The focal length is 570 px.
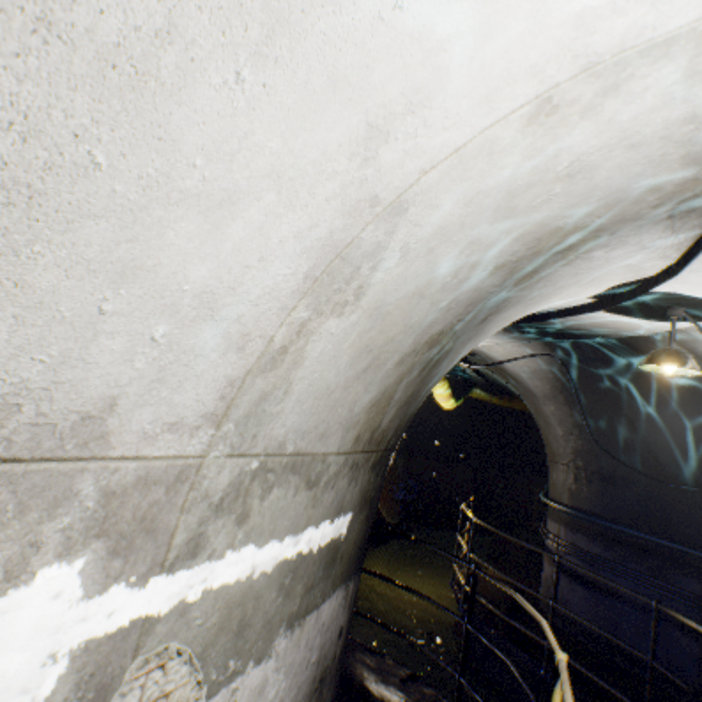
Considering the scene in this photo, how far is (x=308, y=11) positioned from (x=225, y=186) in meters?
0.41

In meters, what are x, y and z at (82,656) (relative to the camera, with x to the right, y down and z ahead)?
(-0.74, 0.83, 1.62)

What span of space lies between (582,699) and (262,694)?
4.95 metres

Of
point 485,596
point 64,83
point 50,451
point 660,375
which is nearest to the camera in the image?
point 64,83

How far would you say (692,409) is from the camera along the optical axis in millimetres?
6461

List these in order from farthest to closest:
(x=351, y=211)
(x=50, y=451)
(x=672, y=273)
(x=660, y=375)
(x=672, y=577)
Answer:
(x=672, y=577) > (x=660, y=375) > (x=672, y=273) > (x=351, y=211) > (x=50, y=451)

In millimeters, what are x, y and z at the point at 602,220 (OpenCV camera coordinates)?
(1287, -684, 2871)

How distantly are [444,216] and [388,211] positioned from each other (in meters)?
0.36

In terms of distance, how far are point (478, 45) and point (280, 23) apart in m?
0.58

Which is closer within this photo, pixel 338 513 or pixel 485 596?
pixel 338 513

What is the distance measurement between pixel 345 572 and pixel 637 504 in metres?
5.29

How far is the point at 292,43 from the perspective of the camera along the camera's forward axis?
107cm

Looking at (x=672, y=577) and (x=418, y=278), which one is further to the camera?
(x=672, y=577)

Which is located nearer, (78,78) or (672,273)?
(78,78)

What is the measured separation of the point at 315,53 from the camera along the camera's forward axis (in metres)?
1.12

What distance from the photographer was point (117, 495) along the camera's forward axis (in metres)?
1.56

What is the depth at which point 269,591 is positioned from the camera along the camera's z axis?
267cm

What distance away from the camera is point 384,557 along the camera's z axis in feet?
46.1

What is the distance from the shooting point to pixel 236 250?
1430 millimetres

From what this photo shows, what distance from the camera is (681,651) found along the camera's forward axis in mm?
6812

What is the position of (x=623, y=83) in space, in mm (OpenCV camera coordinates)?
(872, -862, 1755)

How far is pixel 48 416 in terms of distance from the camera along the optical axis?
4.10 ft

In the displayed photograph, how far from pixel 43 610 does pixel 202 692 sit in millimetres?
1088
